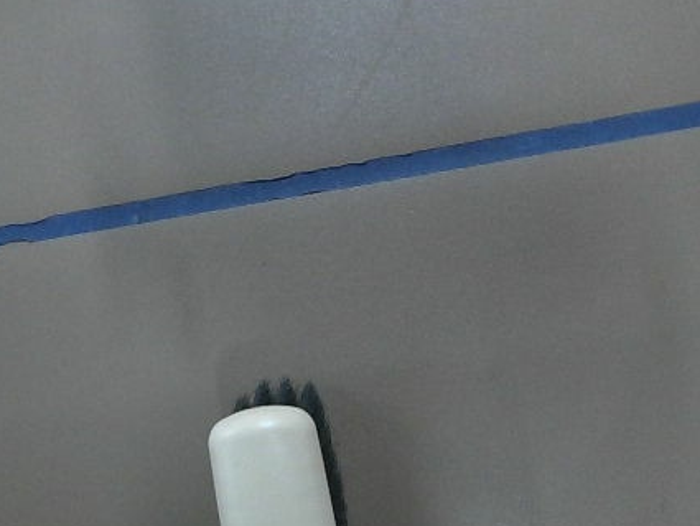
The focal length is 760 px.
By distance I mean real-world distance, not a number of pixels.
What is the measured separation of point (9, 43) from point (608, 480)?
314 mm

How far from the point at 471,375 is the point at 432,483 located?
47mm

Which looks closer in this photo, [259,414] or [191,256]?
[259,414]

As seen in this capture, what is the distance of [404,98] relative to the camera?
12.64 inches

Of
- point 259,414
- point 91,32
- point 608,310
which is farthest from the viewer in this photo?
point 91,32

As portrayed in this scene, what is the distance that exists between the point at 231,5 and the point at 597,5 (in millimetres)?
151

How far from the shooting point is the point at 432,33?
0.322 metres

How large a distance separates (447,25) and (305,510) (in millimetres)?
201

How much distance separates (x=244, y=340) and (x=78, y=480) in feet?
0.310

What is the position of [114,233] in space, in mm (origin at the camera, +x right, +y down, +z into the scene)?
(-102, -13, 324)

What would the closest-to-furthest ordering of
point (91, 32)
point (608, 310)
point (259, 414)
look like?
point (259, 414) < point (608, 310) < point (91, 32)

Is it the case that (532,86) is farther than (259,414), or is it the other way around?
(532,86)

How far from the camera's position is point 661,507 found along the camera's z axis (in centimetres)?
30.4

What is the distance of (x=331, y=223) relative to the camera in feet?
1.047

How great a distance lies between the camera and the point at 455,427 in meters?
0.311

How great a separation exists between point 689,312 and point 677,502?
7.5 cm

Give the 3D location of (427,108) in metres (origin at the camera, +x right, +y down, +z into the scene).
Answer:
(0.032, -0.064, 0.320)

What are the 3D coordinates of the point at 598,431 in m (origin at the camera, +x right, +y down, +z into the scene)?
(0.099, 0.067, 0.308)

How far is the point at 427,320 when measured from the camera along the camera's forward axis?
1.031 ft

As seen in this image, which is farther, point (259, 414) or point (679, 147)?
point (679, 147)

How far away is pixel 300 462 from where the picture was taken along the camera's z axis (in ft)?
0.853

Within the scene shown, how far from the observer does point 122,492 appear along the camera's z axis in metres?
0.317

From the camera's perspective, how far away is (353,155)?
32.1 cm
